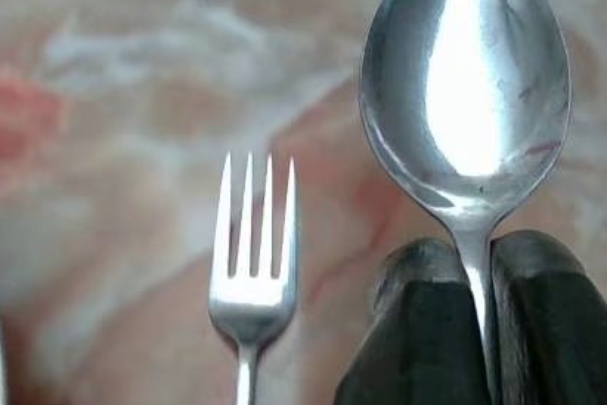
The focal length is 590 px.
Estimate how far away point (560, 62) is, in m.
0.118
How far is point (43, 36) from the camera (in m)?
0.206
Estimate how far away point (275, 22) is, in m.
0.234
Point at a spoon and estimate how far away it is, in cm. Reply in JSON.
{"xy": [467, 70], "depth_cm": 11.4}
